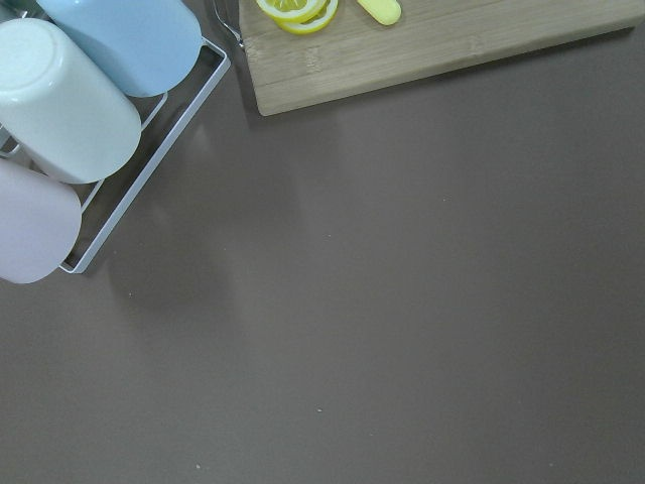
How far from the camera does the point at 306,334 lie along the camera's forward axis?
0.39 m

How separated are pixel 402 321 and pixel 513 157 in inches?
6.49

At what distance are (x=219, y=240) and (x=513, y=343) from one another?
0.26 meters

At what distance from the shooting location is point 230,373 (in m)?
0.39

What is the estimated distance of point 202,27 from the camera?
41.7cm

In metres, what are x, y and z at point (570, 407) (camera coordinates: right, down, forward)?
(0.198, 0.130, 0.374)

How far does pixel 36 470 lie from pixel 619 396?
0.48 meters

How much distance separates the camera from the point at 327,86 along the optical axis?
15.34 inches

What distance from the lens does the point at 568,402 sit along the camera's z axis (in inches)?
14.72

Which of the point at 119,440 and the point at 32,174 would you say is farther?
the point at 119,440

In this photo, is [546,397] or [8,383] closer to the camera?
[546,397]

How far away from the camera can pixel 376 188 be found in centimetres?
39.6

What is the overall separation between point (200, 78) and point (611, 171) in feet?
1.17

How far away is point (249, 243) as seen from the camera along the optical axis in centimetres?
39.9

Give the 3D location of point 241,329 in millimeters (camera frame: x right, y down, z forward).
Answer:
(-68, 71, 393)

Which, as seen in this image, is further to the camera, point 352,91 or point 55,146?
point 352,91

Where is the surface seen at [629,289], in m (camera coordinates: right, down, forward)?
(0.248, 0.037, 0.378)

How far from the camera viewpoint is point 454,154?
1.295 feet

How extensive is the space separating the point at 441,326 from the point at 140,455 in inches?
10.70

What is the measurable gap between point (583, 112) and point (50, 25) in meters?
0.39

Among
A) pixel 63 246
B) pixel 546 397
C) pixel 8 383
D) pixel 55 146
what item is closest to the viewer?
pixel 55 146

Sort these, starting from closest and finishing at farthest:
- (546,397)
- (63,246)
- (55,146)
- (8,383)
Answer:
1. (55,146)
2. (63,246)
3. (546,397)
4. (8,383)

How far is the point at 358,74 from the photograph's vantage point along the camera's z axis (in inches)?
15.31
